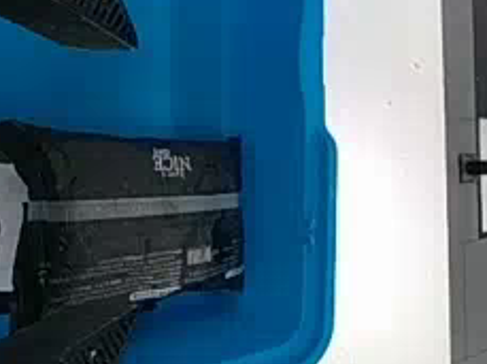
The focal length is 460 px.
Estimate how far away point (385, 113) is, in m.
0.360
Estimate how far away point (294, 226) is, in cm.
24.1
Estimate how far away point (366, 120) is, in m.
0.350
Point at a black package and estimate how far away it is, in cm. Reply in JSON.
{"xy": [132, 235], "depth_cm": 19.7}
